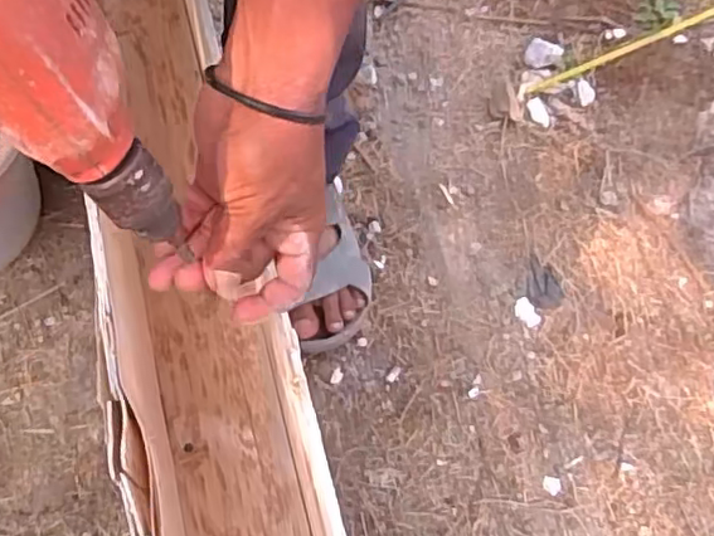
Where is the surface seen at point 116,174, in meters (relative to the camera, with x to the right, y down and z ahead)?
(-0.101, -0.039, 0.305)

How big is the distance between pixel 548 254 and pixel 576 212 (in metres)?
0.07

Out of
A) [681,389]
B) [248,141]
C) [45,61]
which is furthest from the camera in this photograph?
[681,389]

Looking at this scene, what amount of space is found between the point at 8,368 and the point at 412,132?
0.54 meters

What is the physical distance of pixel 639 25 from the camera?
3.228 feet

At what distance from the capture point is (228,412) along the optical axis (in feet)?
2.08

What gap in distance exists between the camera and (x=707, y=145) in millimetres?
878

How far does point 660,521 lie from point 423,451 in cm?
22.3

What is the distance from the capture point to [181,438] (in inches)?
24.46

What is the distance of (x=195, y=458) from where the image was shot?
615mm

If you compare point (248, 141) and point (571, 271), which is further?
point (571, 271)

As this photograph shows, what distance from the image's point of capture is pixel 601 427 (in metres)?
0.73

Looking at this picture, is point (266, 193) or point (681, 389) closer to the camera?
point (266, 193)

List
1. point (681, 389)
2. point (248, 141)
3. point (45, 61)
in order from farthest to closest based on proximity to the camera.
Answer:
point (681, 389), point (248, 141), point (45, 61)

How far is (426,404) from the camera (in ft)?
2.44

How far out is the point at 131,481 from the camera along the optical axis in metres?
0.43

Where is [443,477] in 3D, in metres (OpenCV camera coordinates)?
(0.081, 0.203, 0.709)

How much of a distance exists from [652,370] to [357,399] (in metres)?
0.29

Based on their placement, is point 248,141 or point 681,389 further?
point 681,389

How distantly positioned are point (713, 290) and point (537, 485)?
0.28 meters

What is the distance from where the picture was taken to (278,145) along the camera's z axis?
350 millimetres

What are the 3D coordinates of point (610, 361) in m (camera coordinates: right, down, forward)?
(0.249, 0.097, 0.763)

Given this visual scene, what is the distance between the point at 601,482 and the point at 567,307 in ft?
0.59
